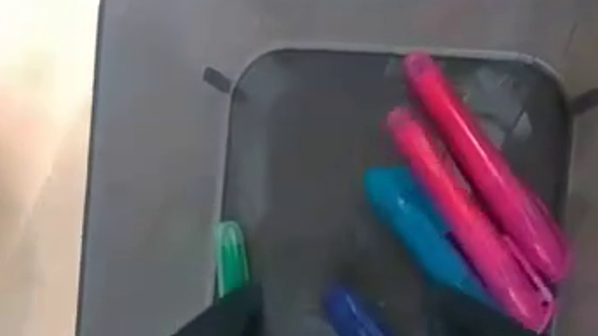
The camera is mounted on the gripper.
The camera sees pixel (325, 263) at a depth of 21 centimetres.
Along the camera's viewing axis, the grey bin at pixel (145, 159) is 16 centimetres out.
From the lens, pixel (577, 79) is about 19 centimetres away.
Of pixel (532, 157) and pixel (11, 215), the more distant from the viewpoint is pixel (11, 215).
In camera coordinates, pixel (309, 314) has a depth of 21 centimetres.
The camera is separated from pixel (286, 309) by 21 centimetres.
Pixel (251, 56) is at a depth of 21 centimetres.
